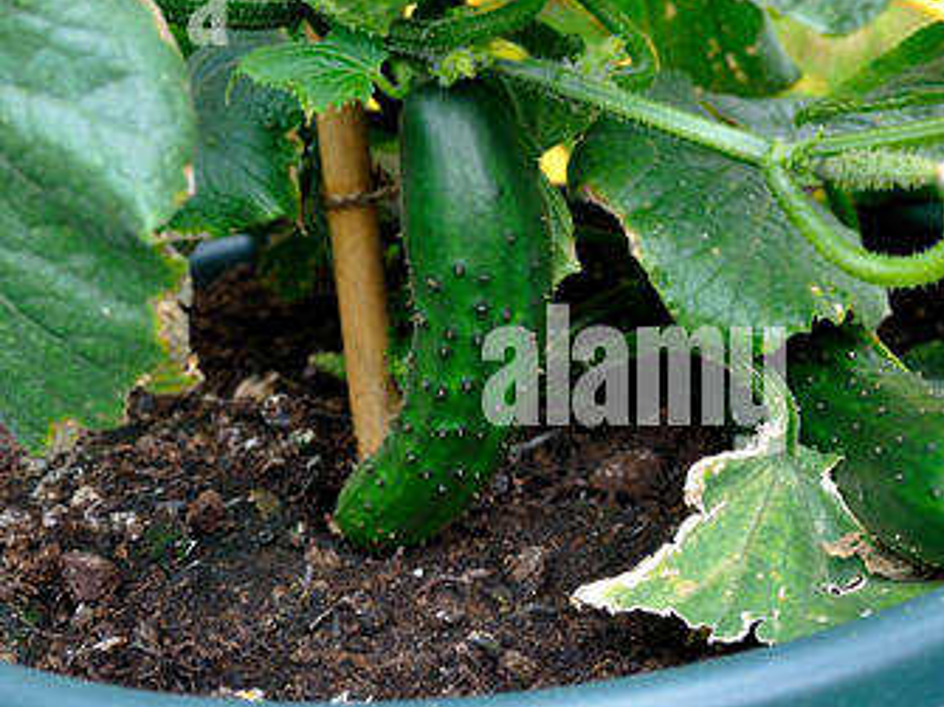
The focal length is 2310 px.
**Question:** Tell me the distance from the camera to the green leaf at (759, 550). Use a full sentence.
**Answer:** Measured from the camera, the green leaf at (759, 550) is 688 millimeters away.

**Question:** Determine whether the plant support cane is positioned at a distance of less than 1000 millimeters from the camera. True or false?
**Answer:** true

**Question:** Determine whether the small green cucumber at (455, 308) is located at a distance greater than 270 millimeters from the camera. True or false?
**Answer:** true

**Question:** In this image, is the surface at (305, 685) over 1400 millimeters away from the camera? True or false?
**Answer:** false

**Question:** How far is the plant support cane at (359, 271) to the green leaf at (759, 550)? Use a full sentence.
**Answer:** The real-world distance between the plant support cane at (359, 271) and the green leaf at (759, 550) is approximately 162 millimeters.

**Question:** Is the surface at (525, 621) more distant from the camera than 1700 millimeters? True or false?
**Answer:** false

